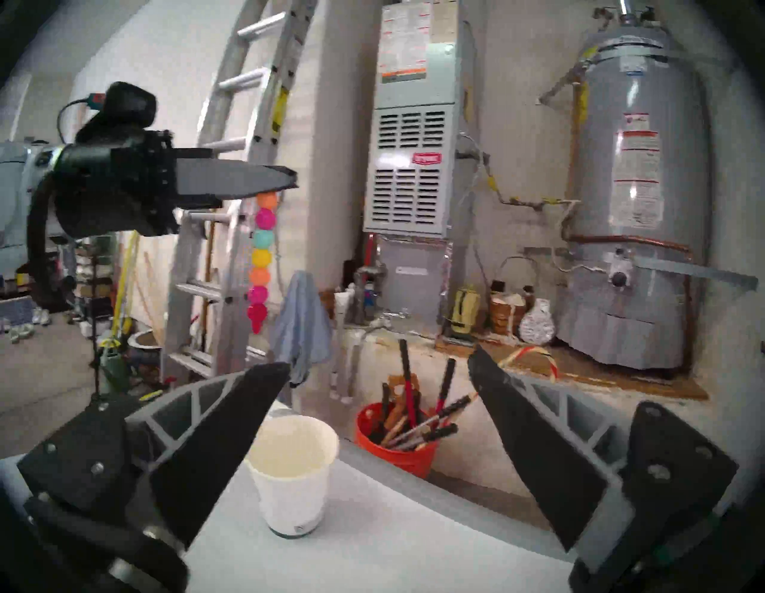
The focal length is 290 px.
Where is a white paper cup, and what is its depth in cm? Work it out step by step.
Location: (293, 452)
Edges: (273, 531), (301, 415)
Apparent size = sqrt((301 - 273)^2 + (531 - 415)^2) = 119 px
Real size ≈ 10.6 cm
Depth = focal length * real size / apparent size = 290 * 10.6 / 119 = 25.8 cm
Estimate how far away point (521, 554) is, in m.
0.22
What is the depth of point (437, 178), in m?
1.10
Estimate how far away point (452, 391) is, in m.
1.16
